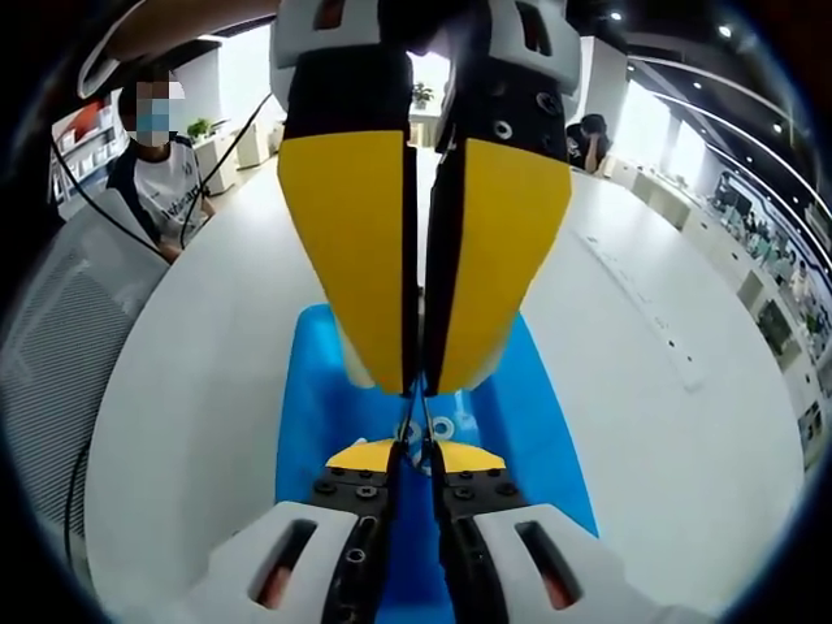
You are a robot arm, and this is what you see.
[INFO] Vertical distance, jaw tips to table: 2.2 centimetres.
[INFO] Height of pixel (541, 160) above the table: 14.7 centimetres.
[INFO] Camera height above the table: 15.6 centimetres.
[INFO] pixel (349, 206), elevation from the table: 13.8 centimetres.
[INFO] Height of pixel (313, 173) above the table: 14.3 centimetres.
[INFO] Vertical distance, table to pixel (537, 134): 15.1 centimetres.
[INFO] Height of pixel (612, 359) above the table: 0.0 centimetres.
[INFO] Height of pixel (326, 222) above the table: 13.6 centimetres.
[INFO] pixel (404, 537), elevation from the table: 0.0 centimetres.
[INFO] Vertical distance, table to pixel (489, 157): 14.6 centimetres.
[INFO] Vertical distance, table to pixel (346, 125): 15.0 centimetres.
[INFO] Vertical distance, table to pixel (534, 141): 15.0 centimetres.
